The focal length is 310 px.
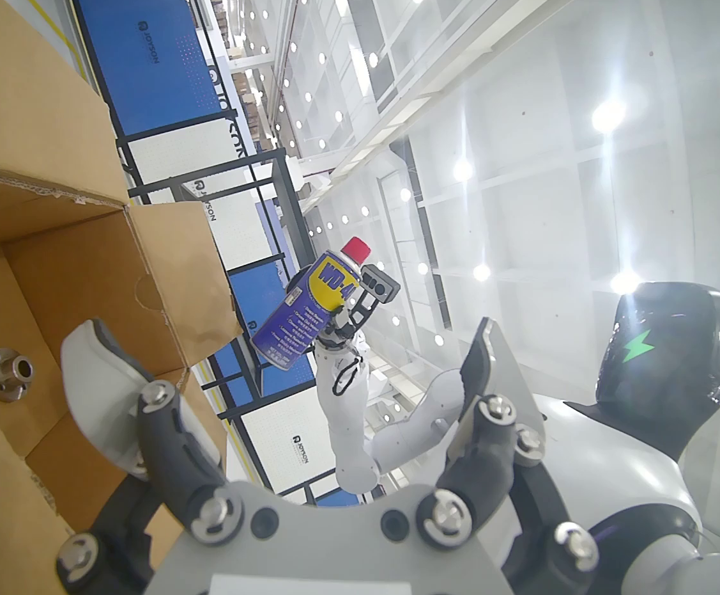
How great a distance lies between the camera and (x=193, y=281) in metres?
0.431

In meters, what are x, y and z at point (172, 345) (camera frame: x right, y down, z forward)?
(-0.259, 0.066, 0.396)

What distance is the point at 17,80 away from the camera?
0.154 meters

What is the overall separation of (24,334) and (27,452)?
13.6 cm

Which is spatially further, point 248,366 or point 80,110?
point 248,366

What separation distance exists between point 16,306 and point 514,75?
5417 mm

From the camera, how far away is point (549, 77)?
3.817 metres

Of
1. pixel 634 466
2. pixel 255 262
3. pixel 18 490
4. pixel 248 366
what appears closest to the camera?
pixel 18 490

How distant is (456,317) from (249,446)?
14.585 feet

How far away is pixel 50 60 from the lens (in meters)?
0.196

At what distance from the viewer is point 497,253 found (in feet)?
16.455

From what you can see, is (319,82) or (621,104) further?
(319,82)

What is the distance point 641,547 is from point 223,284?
0.624 m

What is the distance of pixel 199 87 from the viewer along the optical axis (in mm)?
2529

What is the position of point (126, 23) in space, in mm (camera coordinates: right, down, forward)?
(-1945, -2311, 2262)

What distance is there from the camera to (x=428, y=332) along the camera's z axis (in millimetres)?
6787

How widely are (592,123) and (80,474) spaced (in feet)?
16.209

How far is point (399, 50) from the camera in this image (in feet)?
16.673

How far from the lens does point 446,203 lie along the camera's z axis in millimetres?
5590

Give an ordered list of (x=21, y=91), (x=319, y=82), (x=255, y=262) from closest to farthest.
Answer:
(x=21, y=91) < (x=255, y=262) < (x=319, y=82)

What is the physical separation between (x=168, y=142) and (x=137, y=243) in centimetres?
291.1

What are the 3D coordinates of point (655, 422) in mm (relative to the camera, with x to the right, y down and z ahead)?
(405, 170, 418)
